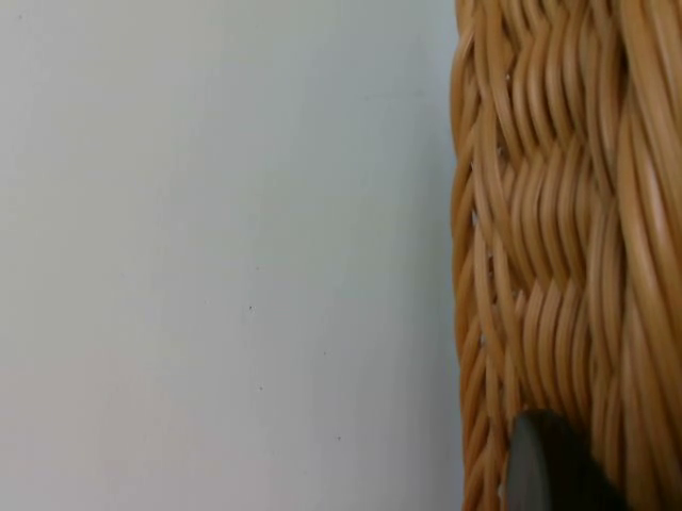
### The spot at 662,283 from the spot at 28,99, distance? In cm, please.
19.9 cm

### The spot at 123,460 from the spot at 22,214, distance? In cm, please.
8.8 cm

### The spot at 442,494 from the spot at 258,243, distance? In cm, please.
14.7 cm

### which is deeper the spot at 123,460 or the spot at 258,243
the spot at 258,243

